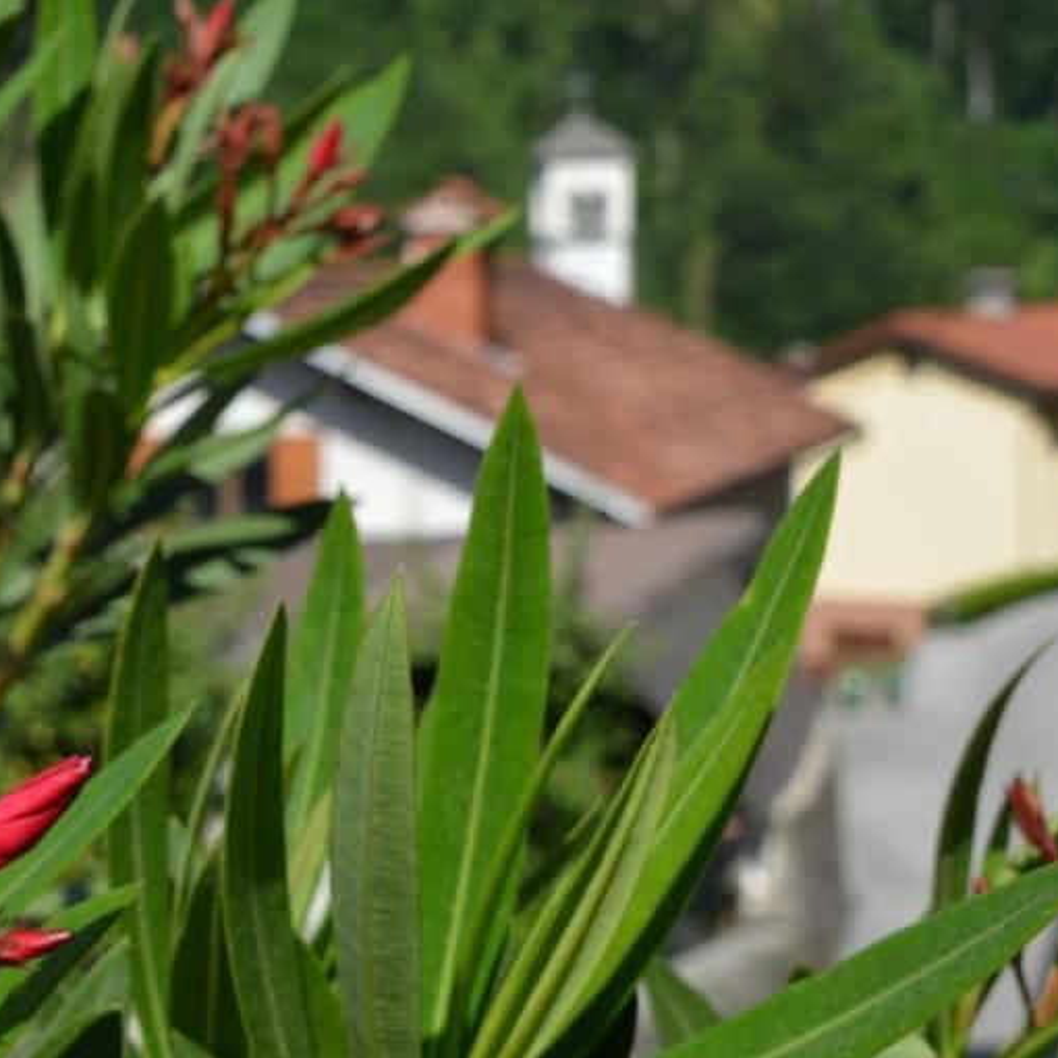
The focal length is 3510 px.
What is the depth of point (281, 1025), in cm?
69.5
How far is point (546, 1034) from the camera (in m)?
0.694
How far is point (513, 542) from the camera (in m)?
0.694
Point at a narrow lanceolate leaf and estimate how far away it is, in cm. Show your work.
Location: (484, 716)
Opposite edges: (436, 1036), (521, 393)
Size in pixels = √((521 - 436)² + (1036 - 393)²) = 649 px
Real size ≈ 12.8 cm
Distance = focal length · real size / size in pixels = 3510 · 12.8 / 649 = 69.2 cm
